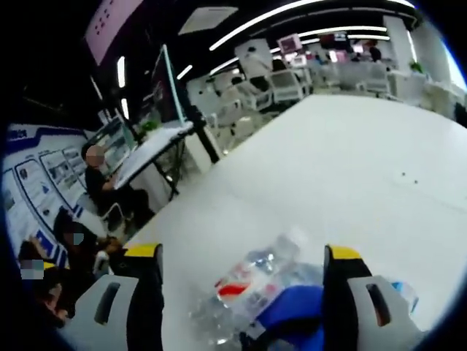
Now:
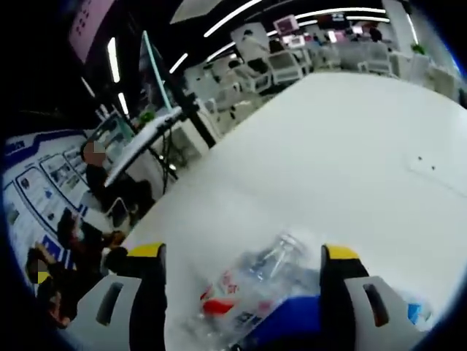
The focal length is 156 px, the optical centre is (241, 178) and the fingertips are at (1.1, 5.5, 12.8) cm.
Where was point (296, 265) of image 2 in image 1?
[294, 260]
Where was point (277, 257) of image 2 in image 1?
[279, 253]
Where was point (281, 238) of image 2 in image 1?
[282, 238]
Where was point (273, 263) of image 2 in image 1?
[276, 259]
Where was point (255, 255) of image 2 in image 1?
[260, 253]
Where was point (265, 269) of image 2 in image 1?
[268, 264]
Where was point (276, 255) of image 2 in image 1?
[278, 252]
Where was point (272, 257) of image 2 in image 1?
[275, 253]
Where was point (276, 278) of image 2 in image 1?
[279, 271]
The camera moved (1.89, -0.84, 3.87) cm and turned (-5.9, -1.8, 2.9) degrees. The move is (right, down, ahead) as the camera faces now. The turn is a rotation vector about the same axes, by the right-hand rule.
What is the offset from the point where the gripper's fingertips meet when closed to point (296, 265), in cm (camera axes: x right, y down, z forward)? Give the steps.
Match in image 1: (294, 260)
Lens distortion: noticeable, but triangulation still works here
With the camera's turn undone = (294, 260) rotated by (5.9, 1.8, -2.9) degrees = (301, 239)
Shift in y = 239 − 265 = -26 px
Pixels from centre = 239 − 178 = 61 px
Depth = (focal length × move down − pixels from centre × move ahead) / shift = (156 × (-0.84) − 61 × 3.87) / (-26) = (-131.04 − 236.07) / (-26) = -367.11 / (-26) = 14.1 cm
Right of the camera ≈ 6.0 cm
Down from the camera ≈ 9.3 cm
From the fingertips = (right, down, depth) − fingertips = (6.0, 9.3, 14.1) − (1.1, 5.5, 12.8) = (4.9, 3.8, 1.3) cm
Is that point where the fingertips would close? no
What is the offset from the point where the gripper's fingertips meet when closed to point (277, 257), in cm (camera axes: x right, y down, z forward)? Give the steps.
Match in image 1: (279, 253)
Lens distortion: noticeable, but triangulation still works here
With the camera's turn undone = (279, 253) rotated by (5.9, 1.8, -2.9) degrees = (286, 233)
Shift in y = 233 − 257 = -24 px
Pixels from centre = 233 − 178 = 55 px
Depth = (focal length × move down − pixels from centre × move ahead) / shift = (156 × (-0.84) − 55 × 3.87) / (-24) = (-131.04 − 212.85) / (-24) = -343.89 / (-24) = 14.3 cm
Right of the camera ≈ 3.8 cm
Down from the camera ≈ 8.1 cm
From the fingertips = (right, down, depth) − fingertips = (3.8, 8.1, 14.3) − (1.1, 5.5, 12.8) = (2.7, 2.6, 1.5) cm
Is that point where the fingertips would close? no
